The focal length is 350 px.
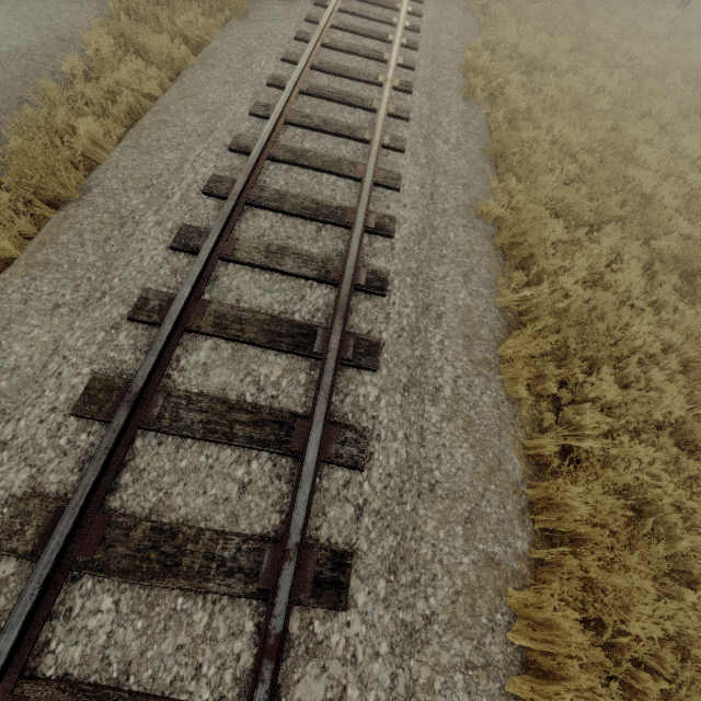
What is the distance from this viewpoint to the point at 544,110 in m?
8.12

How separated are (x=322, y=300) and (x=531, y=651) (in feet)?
11.9

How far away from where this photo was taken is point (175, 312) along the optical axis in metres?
3.30

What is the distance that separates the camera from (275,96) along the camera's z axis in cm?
585

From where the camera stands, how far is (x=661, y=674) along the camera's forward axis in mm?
3279

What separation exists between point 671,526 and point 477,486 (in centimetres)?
239

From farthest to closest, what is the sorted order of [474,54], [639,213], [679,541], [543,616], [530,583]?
[474,54], [639,213], [679,541], [530,583], [543,616]

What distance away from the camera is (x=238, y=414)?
3098mm

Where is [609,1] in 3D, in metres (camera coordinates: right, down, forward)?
(9.22, -12.42, 12.48)

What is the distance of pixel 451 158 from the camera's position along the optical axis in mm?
6035

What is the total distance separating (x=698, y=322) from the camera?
4.86 meters

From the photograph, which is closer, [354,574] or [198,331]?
[354,574]

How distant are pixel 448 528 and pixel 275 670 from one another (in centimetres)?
166

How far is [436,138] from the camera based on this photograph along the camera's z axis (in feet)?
20.6

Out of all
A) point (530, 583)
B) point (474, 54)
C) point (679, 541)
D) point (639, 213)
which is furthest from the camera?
point (474, 54)

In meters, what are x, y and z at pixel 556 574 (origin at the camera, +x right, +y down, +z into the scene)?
(1.88, 2.04, 3.20)

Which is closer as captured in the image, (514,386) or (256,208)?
(514,386)

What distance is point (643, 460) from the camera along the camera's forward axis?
3.71 metres

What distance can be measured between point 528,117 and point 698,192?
379 centimetres

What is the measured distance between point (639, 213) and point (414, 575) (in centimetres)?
741

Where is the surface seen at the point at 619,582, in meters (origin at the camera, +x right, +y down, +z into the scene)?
(2.37, 2.04, 3.09)

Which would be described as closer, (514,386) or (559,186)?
(514,386)

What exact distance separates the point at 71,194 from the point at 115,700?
505cm
